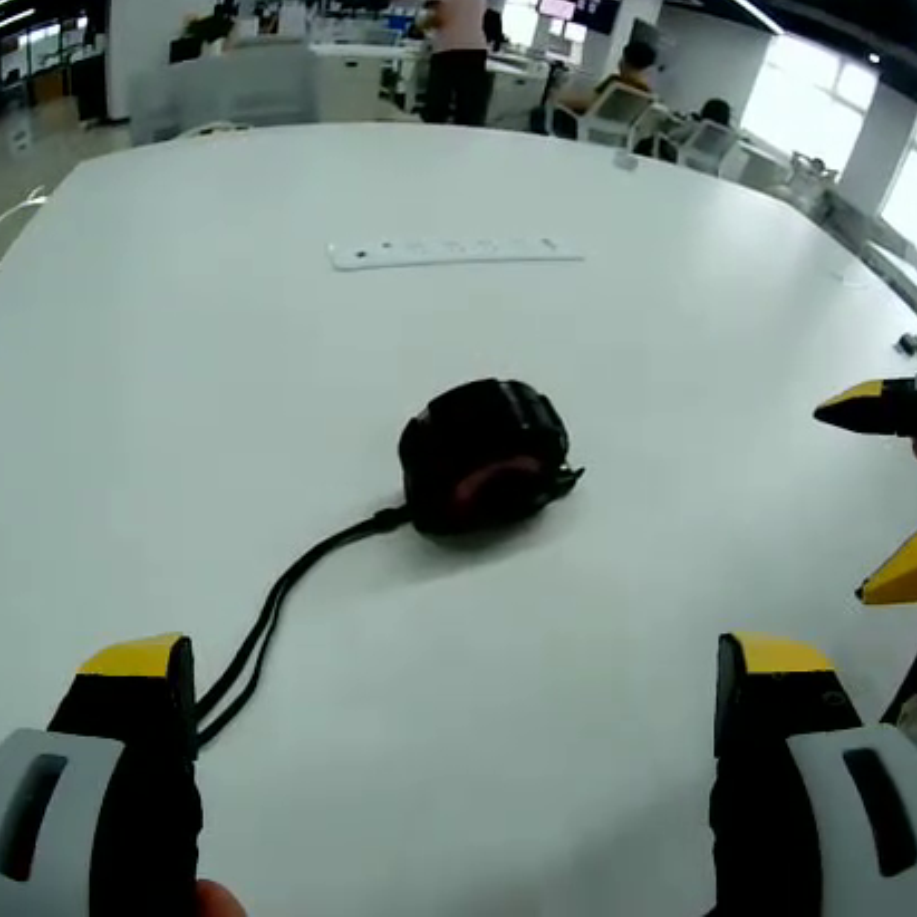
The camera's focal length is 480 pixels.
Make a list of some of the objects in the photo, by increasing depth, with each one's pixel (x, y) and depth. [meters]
black tape measure: [485, 454]; 0.218 m
white power strip: [384, 253]; 0.465 m
office chair: [612, 119]; 2.598 m
office chair: [706, 146]; 3.040 m

